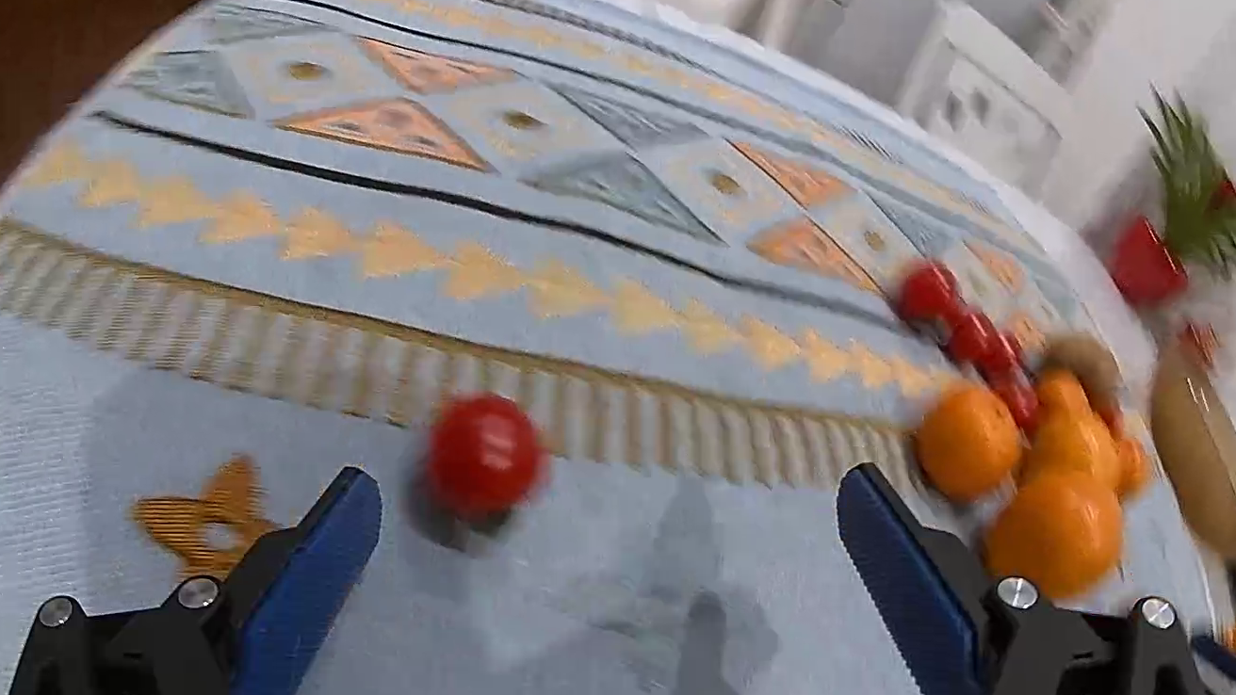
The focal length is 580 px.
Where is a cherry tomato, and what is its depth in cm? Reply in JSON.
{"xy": [488, 459], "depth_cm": 11.2}
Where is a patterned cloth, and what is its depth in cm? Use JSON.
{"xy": [372, 186], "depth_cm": 18.2}
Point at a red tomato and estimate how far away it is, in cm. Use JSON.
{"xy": [974, 335], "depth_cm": 24.8}
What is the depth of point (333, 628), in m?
0.097
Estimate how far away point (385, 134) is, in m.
0.202
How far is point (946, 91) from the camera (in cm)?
66.6
